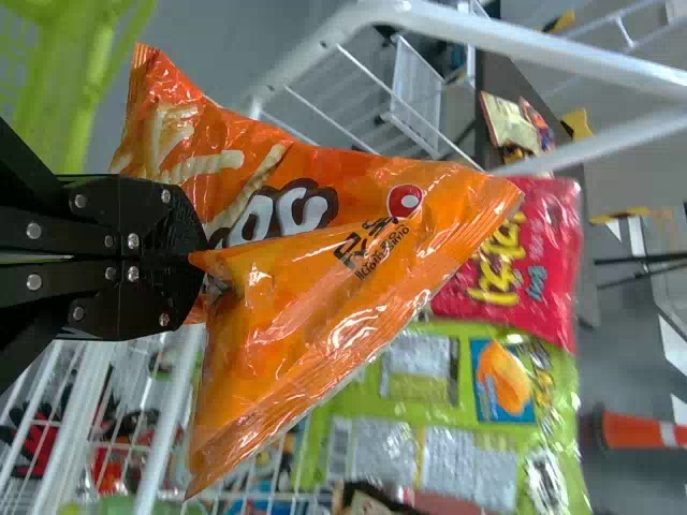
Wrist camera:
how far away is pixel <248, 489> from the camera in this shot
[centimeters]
45 cm
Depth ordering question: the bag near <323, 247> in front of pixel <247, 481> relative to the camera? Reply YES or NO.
YES
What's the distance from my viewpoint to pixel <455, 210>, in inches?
6 in
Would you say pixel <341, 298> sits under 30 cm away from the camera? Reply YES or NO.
YES
